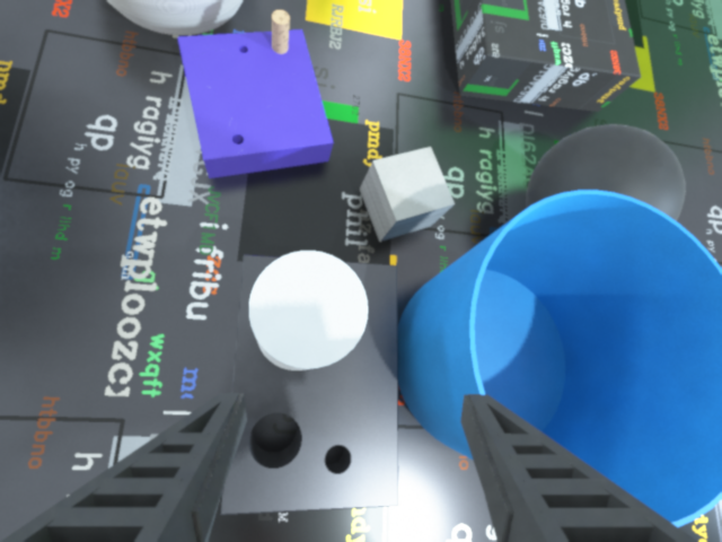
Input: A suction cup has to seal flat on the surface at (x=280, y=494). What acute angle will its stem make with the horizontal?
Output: Approx. 90°.
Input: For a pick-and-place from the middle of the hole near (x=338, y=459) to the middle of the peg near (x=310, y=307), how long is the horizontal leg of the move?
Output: Approx. 5 centimeters.
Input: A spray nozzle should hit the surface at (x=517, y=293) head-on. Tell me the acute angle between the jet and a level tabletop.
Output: Approx. 90°.
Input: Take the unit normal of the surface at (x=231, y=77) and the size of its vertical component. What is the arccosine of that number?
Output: Approx. 0°.
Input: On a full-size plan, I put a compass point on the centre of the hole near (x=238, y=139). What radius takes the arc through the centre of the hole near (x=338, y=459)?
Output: Approx. 14 centimeters.
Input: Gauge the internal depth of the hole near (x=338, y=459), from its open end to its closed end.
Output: Approx. 2 centimeters.
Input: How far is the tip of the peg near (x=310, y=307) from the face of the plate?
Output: Approx. 5 centimeters.
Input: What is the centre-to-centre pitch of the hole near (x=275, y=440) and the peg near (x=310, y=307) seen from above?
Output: Approx. 4 centimeters.
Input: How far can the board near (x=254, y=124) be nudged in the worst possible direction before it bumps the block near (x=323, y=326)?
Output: Approx. 5 centimeters.
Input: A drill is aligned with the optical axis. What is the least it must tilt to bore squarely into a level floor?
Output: Approx. 18°.
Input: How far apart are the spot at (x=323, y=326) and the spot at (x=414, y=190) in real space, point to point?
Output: Approx. 10 centimeters.
